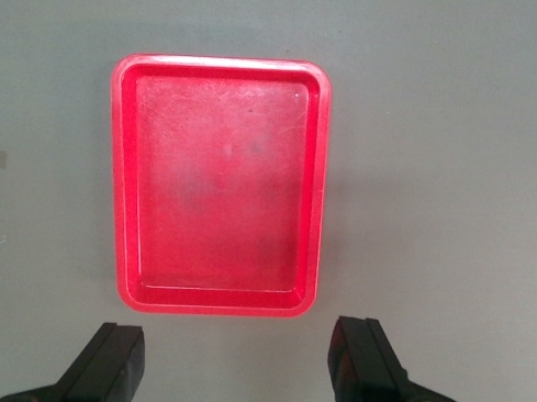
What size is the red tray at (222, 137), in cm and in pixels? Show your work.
Real size ~ 32.9 cm
Edge pixels: (211, 313), (223, 58)
Size in the image = sqrt((223 - 211)**2 + (313 - 58)**2) = 255 px
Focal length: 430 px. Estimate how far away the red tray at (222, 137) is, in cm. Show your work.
Distance from the camera = focal length * real size / size in the image = 430 * 32.9 / 255 = 55.5 cm
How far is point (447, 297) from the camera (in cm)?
60.3
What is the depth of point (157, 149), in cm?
55.2
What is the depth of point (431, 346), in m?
0.620
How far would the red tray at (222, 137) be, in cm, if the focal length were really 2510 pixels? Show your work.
Distance from the camera = focal length * real size / size in the image = 2510 * 32.9 / 255 = 323.8 cm
